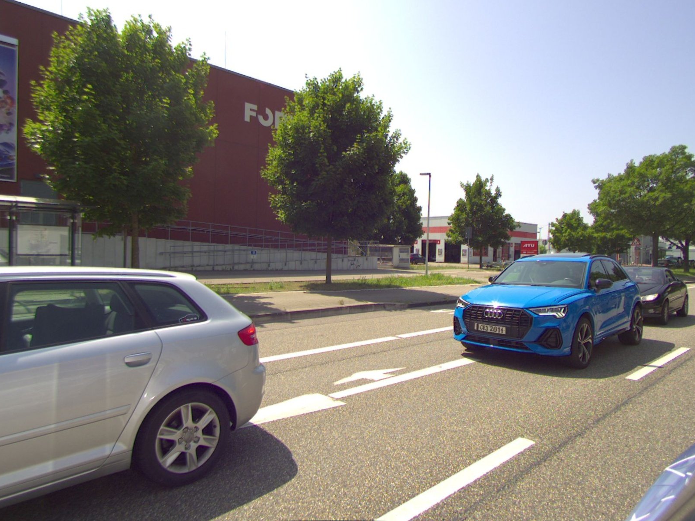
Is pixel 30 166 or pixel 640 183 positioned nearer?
pixel 30 166

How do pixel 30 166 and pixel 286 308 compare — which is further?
pixel 30 166

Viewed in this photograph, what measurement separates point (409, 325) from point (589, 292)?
416 centimetres

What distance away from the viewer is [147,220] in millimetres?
13675

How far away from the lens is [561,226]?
186ft

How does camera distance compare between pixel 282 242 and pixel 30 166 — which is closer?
pixel 30 166

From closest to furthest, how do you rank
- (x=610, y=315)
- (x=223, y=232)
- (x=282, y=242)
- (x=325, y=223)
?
(x=610, y=315) → (x=325, y=223) → (x=223, y=232) → (x=282, y=242)

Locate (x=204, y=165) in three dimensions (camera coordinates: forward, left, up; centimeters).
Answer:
(2585, 868, 556)

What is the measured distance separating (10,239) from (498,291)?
38.3 feet

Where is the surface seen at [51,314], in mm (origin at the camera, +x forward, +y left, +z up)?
(3026, 2122, -372)

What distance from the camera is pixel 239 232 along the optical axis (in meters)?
27.5

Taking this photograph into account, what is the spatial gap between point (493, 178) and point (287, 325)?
34.1 meters

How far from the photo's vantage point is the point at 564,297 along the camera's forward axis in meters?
6.03

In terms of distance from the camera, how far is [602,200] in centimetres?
4063

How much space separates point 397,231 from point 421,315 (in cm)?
2937

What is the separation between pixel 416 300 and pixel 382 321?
4176 millimetres

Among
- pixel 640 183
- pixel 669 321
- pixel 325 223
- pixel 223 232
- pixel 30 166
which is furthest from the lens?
pixel 640 183

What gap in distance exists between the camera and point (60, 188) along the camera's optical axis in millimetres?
10795

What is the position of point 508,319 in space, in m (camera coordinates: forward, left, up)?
(6.27, -2.31, -0.81)

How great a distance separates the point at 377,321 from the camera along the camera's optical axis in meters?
10.4

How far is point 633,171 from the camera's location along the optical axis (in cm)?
3789

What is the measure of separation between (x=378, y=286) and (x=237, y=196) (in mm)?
13641

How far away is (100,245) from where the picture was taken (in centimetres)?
2065
